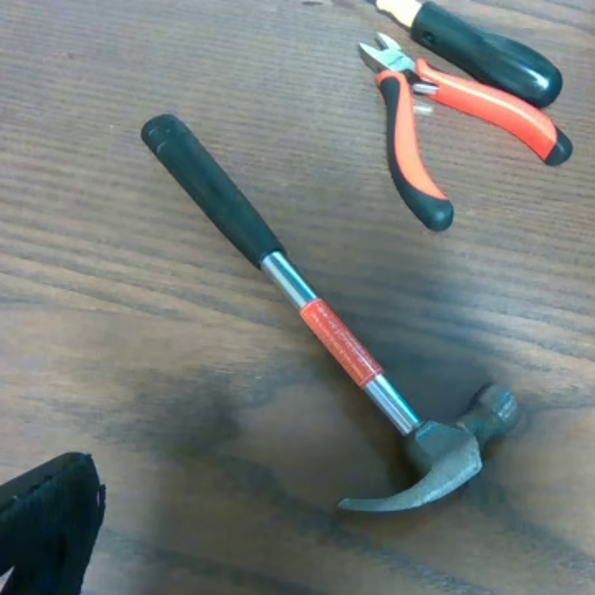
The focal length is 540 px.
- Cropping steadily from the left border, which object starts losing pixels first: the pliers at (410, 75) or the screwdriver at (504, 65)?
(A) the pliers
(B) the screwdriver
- A
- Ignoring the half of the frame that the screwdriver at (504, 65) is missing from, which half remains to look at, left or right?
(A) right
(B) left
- A
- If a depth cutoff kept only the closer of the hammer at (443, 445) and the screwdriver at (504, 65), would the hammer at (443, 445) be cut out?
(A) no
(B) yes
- A
